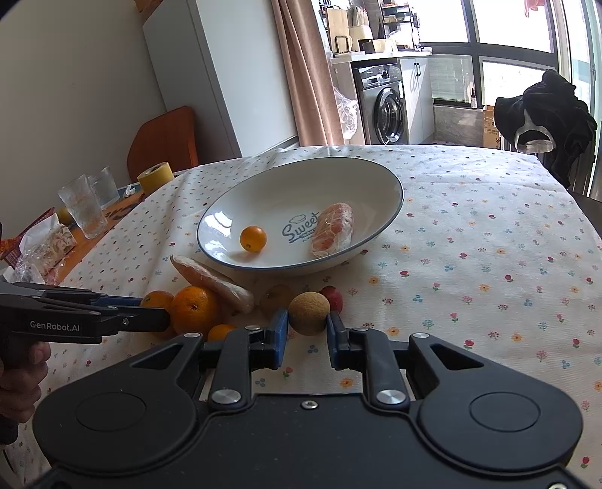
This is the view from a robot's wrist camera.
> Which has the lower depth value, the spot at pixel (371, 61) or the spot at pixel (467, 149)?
the spot at pixel (467, 149)
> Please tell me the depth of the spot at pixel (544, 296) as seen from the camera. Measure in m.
0.157 metres
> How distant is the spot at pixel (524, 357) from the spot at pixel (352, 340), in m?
0.131 metres
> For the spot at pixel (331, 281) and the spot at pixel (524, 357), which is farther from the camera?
the spot at pixel (331, 281)
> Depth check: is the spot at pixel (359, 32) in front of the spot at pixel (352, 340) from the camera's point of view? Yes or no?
no
